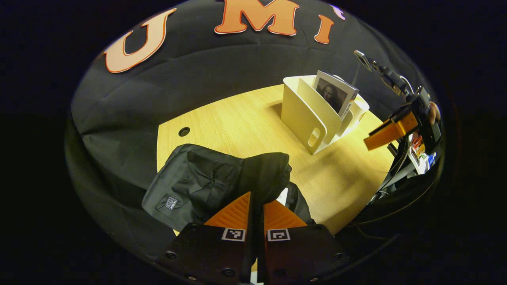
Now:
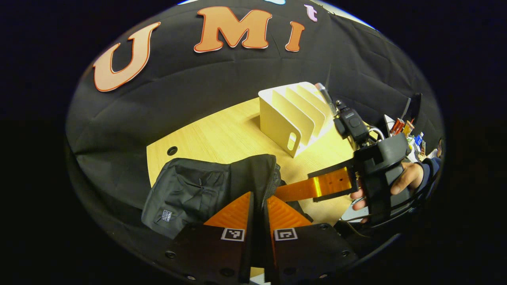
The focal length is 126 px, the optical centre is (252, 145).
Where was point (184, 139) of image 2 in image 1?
[198, 120]
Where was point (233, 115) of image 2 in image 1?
[253, 100]
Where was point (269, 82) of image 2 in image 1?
[295, 70]
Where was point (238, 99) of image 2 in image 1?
[260, 84]
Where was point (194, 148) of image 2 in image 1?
[207, 131]
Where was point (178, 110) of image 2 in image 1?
[194, 91]
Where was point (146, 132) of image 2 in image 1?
[159, 111]
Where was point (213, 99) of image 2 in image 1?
[233, 82]
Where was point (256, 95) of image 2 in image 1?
[281, 82]
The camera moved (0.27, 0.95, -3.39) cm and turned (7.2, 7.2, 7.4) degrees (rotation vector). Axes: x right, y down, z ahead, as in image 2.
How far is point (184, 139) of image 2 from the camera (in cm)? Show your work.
Match in image 1: (198, 120)
Lens distortion: too large to triangulate
Depth by eye ≈ 53.2 cm
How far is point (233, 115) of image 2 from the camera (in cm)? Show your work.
Match in image 1: (253, 100)
Lens distortion: too large to triangulate
Depth by eye ≈ 65.3 cm
